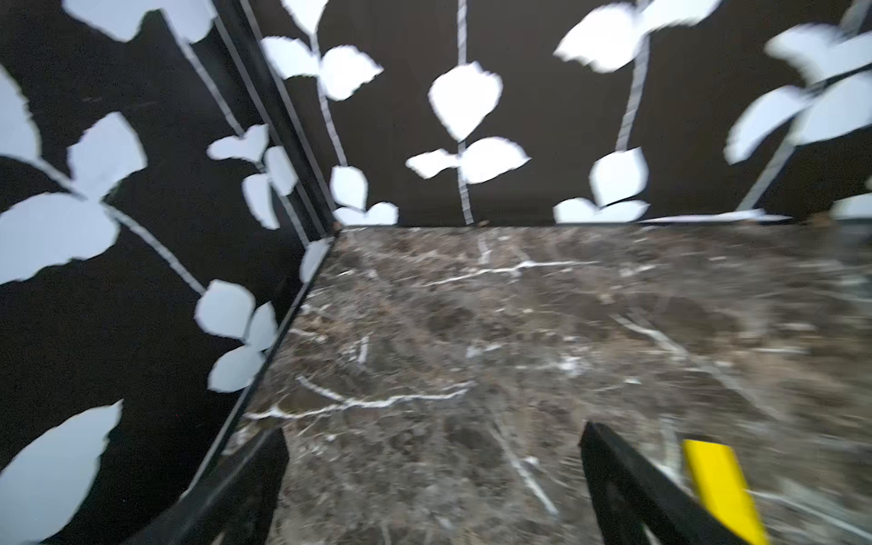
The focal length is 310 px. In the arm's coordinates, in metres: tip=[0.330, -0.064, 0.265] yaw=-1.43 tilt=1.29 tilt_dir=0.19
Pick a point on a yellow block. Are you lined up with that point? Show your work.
Yellow block: at (716, 486)
Going straight down, the gripper lands: below the picture
Error right in the picture ≈ 0.210 m
Error up in the picture ≈ 0.032 m
Picture right, in the arm's axes = (cos(yaw), sin(yaw)) = (cos(-1.43), sin(-1.43)) = (0.140, -0.990)
Picture up, in the arm's axes = (-sin(yaw), cos(yaw)) = (0.990, 0.140)
Move = error right · picture right + error up · picture up = 0.210 · (0.140, -0.990) + 0.032 · (0.990, 0.140) = (0.061, -0.203) m
Goal = tip + move = (0.330, -0.064) + (0.061, -0.203) = (0.391, -0.267) m
Length of the move = √(0.061² + (-0.203)²) = 0.212 m
Lined up (within 0.02 m)? 0.212 ≥ 0.02, so no
